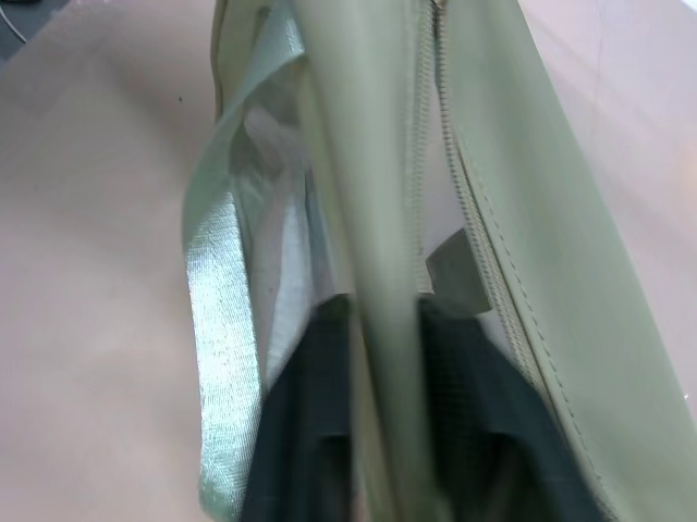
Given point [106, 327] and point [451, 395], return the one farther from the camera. point [106, 327]
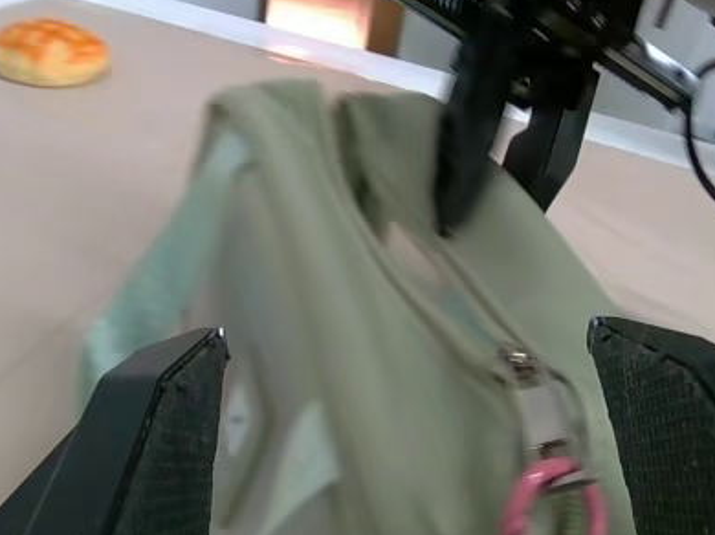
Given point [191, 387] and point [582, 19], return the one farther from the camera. point [582, 19]
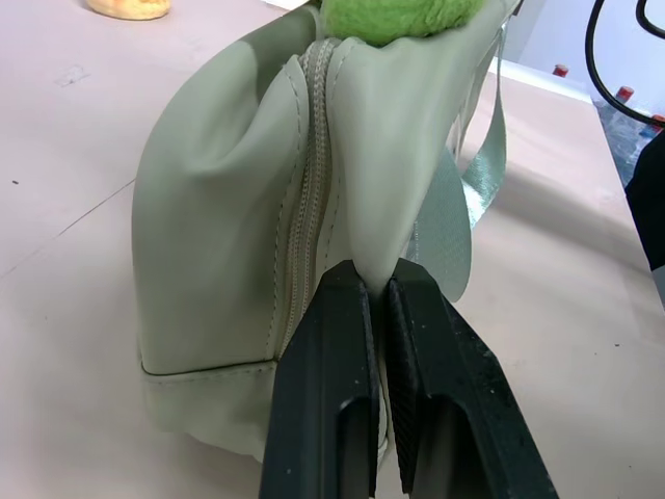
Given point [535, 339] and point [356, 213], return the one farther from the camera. point [535, 339]
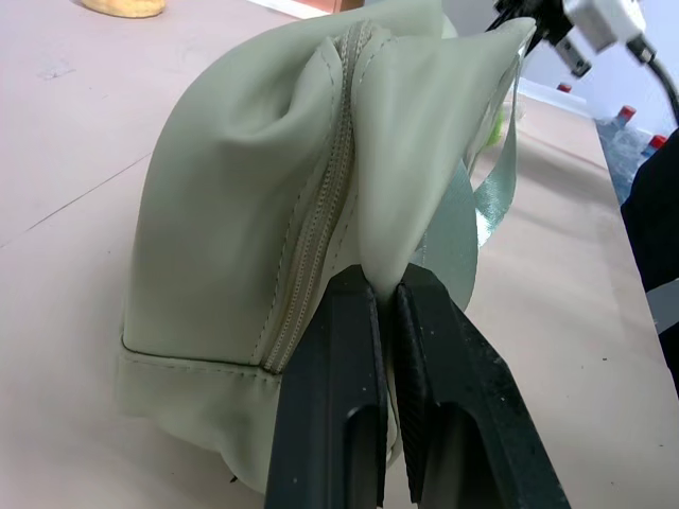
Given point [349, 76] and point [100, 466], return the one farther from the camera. point [100, 466]
